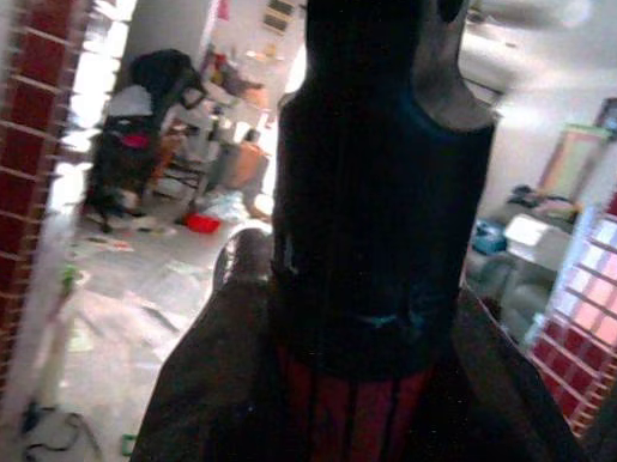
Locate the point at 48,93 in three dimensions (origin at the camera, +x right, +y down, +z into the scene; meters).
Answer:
(-0.268, -0.141, 0.496)

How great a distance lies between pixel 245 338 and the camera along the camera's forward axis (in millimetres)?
62

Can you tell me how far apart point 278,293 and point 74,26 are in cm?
52.7

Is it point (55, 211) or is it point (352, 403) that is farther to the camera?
point (55, 211)

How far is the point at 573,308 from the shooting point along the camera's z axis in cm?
89.0

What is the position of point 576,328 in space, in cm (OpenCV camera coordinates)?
(47.0, 17.2, 86.4)

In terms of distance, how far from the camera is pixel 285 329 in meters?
0.061

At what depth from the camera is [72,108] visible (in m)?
0.517

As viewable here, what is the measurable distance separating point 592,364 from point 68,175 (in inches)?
33.21

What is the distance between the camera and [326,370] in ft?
0.195

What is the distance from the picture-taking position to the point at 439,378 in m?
0.062

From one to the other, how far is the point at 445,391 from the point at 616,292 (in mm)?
910

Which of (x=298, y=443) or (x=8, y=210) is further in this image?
(x=8, y=210)

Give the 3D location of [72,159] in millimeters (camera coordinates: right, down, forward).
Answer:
(-277, -84, 567)

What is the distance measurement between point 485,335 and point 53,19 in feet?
1.785

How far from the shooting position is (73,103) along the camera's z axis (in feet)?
1.701

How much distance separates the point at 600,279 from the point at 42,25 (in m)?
0.904

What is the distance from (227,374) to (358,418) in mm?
18

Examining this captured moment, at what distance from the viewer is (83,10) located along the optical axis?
1.587 feet

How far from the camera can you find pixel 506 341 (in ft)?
0.211
